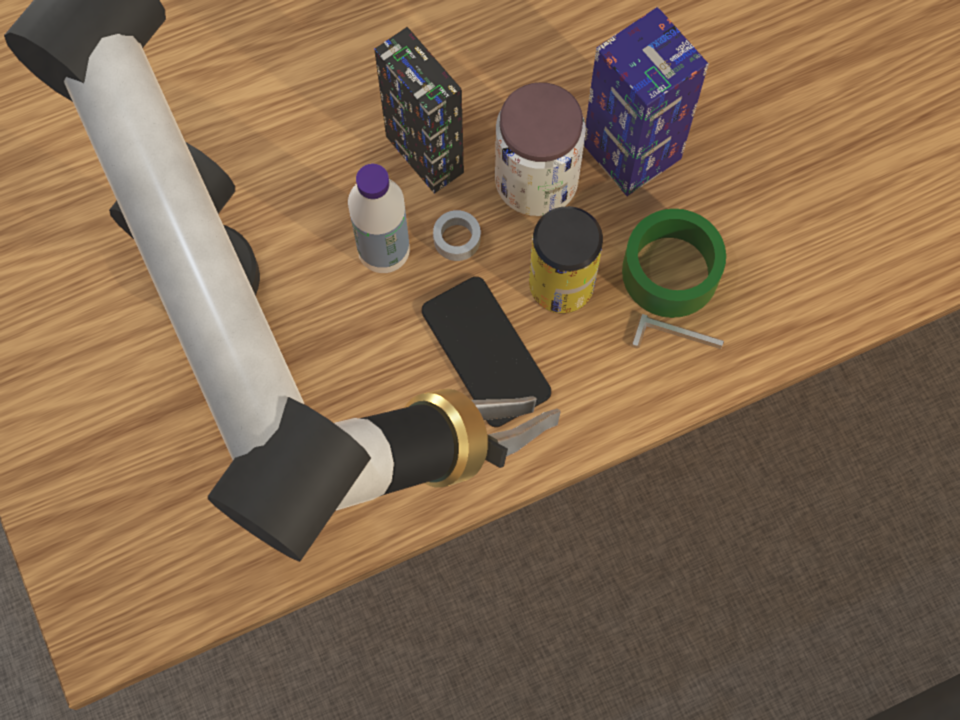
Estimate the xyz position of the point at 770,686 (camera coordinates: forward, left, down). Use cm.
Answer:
(228.2, -44.6, 50.2)

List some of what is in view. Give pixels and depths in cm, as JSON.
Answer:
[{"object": "phone", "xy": [484, 345], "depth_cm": 147.5}, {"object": "box", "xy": [421, 109], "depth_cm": 137.9}]

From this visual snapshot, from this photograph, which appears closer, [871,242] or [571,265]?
[571,265]

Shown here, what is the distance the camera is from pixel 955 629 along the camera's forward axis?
2.309 metres

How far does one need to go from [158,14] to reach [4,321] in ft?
1.794

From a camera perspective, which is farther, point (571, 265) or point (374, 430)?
point (571, 265)

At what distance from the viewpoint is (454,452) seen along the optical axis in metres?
1.089

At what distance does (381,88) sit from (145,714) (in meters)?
1.222

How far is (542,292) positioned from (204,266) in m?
0.521

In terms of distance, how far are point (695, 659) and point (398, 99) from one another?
1.198m

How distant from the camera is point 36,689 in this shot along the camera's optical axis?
2.282 m

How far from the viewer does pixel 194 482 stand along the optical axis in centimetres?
143.9

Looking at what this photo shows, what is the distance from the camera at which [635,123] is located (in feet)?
4.578

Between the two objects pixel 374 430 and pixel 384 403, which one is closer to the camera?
pixel 374 430

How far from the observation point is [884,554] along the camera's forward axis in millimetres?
2346

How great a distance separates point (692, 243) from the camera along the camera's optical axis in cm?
151.4

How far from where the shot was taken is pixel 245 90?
1.574m

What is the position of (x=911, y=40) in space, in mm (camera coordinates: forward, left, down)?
(1592, -463, -343)
